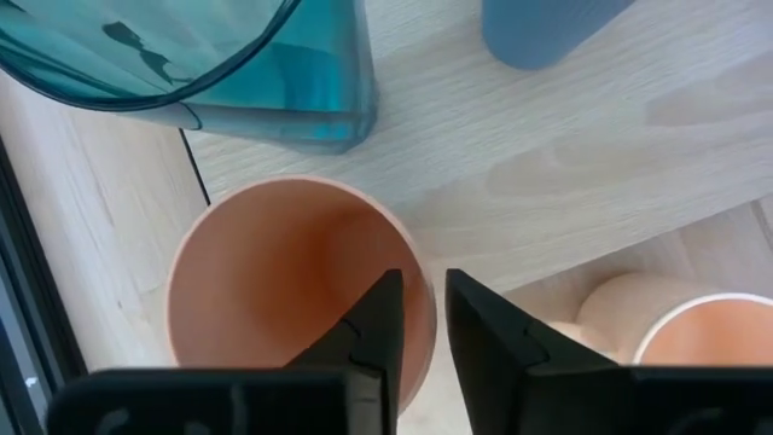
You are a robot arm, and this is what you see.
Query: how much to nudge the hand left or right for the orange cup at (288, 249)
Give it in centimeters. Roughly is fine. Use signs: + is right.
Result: -5
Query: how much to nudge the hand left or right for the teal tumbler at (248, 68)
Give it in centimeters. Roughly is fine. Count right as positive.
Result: -4
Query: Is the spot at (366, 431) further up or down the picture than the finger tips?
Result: down
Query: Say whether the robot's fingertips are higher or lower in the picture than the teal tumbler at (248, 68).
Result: lower
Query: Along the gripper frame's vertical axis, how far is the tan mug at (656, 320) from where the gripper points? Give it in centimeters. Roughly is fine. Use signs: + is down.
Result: 5
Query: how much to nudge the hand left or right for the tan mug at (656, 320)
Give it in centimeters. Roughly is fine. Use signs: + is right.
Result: 11
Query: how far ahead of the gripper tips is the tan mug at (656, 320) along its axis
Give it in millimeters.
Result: 52
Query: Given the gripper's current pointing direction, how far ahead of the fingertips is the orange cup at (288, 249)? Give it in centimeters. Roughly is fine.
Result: 5
